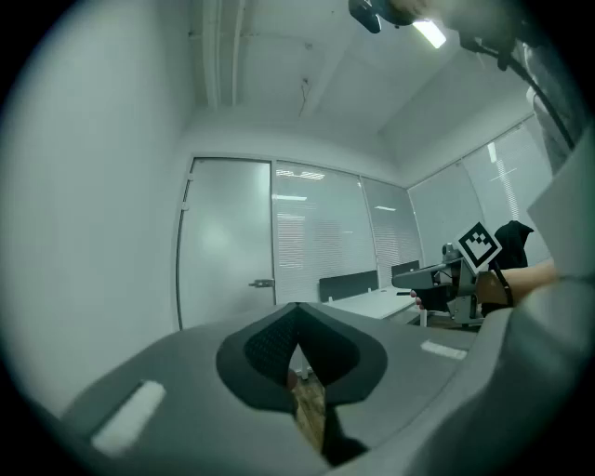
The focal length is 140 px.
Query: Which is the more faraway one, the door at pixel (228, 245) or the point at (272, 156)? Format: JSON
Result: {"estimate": "point at (272, 156)"}
